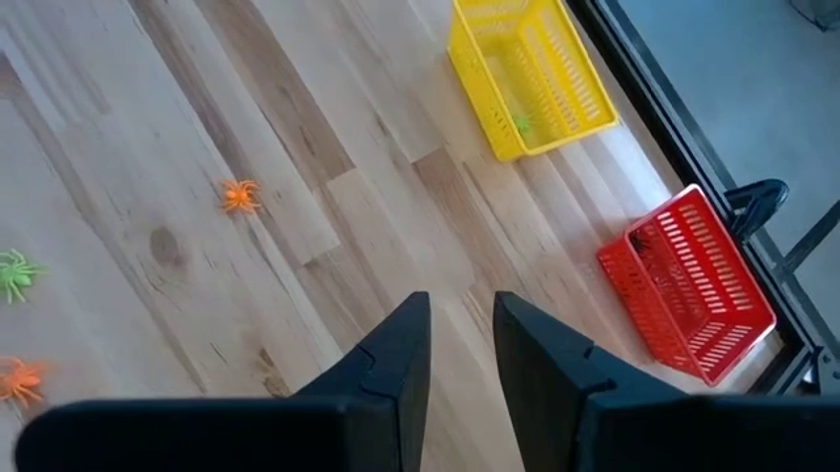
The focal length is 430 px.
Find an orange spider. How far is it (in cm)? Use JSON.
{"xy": [21, 379], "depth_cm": 25.7}
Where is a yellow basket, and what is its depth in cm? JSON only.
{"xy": [517, 53], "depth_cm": 43.9}
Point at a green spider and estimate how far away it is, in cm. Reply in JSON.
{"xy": [19, 270], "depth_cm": 26.8}
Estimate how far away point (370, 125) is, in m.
0.37
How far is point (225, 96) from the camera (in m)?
0.34
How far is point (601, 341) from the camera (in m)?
0.40
